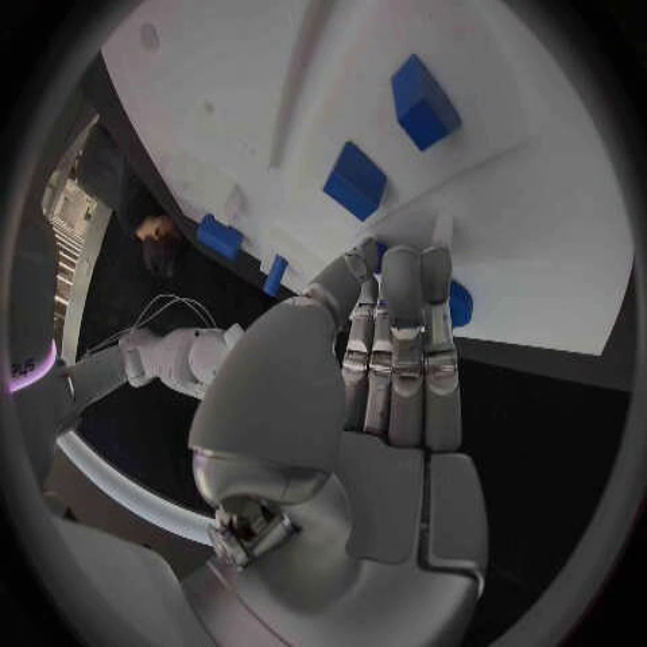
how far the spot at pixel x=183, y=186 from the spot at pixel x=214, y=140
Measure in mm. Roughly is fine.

94 mm.

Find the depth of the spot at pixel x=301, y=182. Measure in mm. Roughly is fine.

98 mm.

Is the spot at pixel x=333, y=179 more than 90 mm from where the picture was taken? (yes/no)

No.

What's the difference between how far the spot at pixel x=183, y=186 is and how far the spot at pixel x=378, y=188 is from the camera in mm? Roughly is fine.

70 mm.

